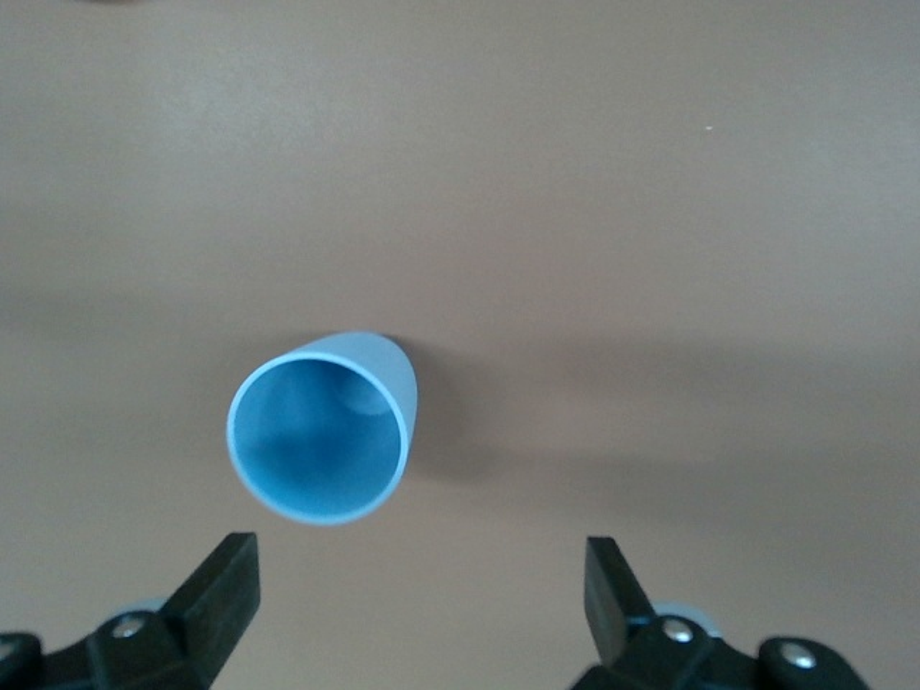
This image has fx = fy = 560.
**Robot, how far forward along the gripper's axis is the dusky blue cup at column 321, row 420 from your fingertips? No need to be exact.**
15 cm

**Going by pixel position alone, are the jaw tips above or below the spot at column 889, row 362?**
below

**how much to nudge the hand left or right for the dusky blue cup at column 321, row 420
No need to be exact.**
left by 7 cm

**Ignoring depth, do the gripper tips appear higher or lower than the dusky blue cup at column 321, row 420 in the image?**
lower

